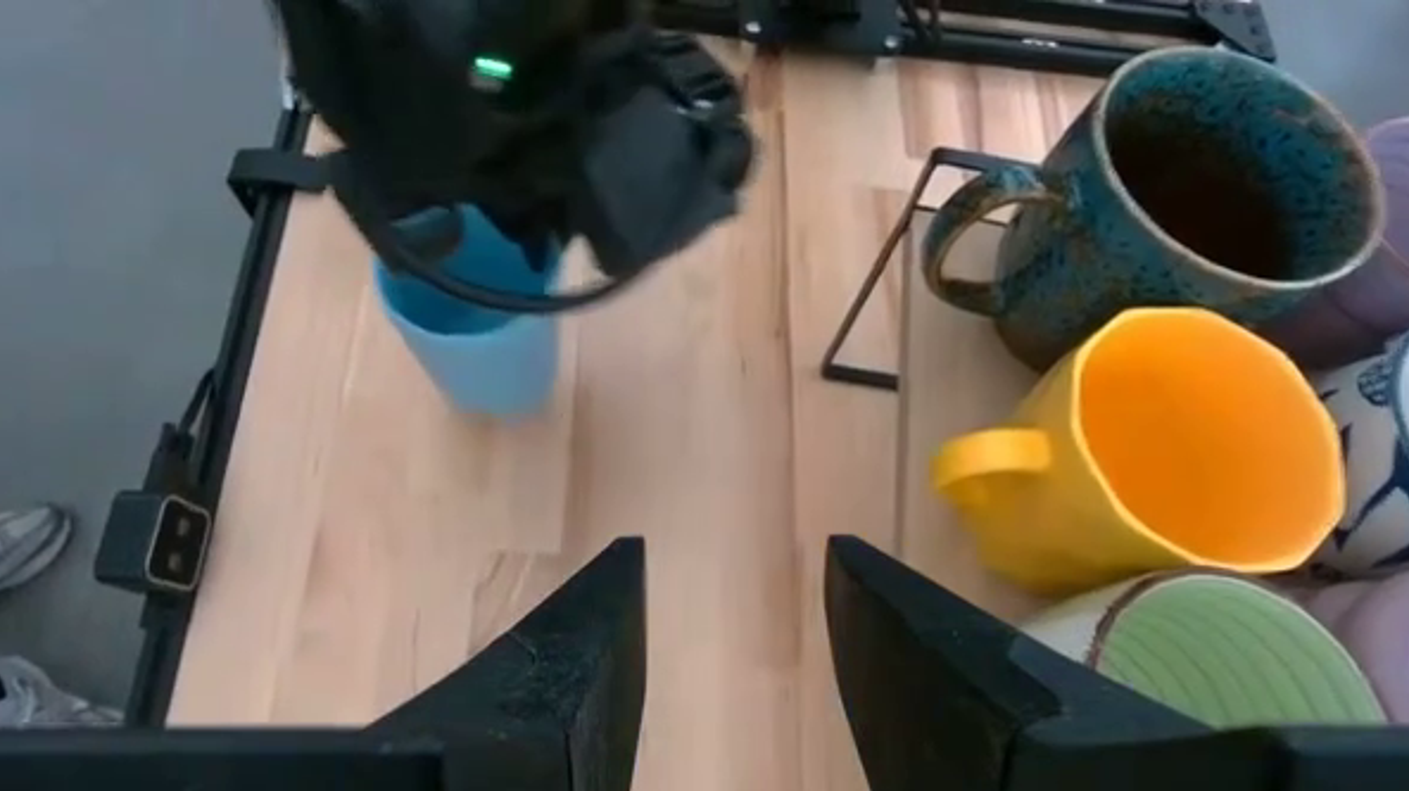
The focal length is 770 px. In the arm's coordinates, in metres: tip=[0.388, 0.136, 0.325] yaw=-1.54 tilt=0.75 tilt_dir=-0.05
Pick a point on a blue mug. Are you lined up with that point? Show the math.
Blue mug: at (1203, 193)
Going straight down, the gripper lands at: (639, 700)
Error right in the image ≈ 0.203 m
Error up in the image ≈ 0.174 m
Image right, in the arm's axes = (cos(yaw), sin(yaw)) = (cos(-1.54), sin(-1.54)) = (0.031, -1.000)
Image up, in the arm's axes = (-sin(yaw), cos(yaw)) = (1.000, 0.031)
Move = error right * image right + error up * image up = 0.203 * (0.031, -1.000) + 0.174 * (1.000, 0.031) = (0.180, -0.198) m
Goal = tip + move = (0.388, 0.136) + (0.180, -0.198) = (0.568, -0.062) m
Length of the move = sqrt(0.180^2 + (-0.198)^2) = 0.268 m
Lined up (within 0.02 m)? 0.268 >= 0.02, so no
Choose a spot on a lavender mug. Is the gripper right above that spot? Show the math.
Lavender mug: at (1376, 305)
Going straight down, the gripper lands at: (639, 700)
Error right in the image ≈ 0.241 m
Error up in the image ≈ 0.117 m
Image right, in the arm's axes = (cos(yaw), sin(yaw)) = (cos(-1.54), sin(-1.54)) = (0.031, -1.000)
Image up, in the arm's axes = (-sin(yaw), cos(yaw)) = (1.000, 0.031)
Move = error right * image right + error up * image up = 0.241 * (0.031, -1.000) + 0.117 * (1.000, 0.031) = (0.124, -0.237) m
Goal = tip + move = (0.388, 0.136) + (0.124, -0.237) = (0.512, -0.101) m
Length of the move = sqrt(0.124^2 + (-0.237)^2) = 0.267 m
Lined up (within 0.02 m)? 0.267 >= 0.02, so no
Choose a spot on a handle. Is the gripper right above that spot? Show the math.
Handle: at (1006, 450)
Going straight down, the gripper lands at: (639, 700)
Error right in the image ≈ 0.105 m
Error up in the image ≈ 0.063 m
Image right, in the arm's axes = (cos(yaw), sin(yaw)) = (cos(-1.54), sin(-1.54)) = (0.031, -1.000)
Image up, in the arm's axes = (-sin(yaw), cos(yaw)) = (1.000, 0.031)
Move = error right * image right + error up * image up = 0.105 * (0.031, -1.000) + 0.063 * (1.000, 0.031) = (0.066, -0.103) m
Goal = tip + move = (0.388, 0.136) + (0.066, -0.103) = (0.454, 0.033) m
Length of the move = sqrt(0.066^2 + (-0.103)^2) = 0.122 m
Lined up (within 0.02 m)? 0.122 >= 0.02, so no
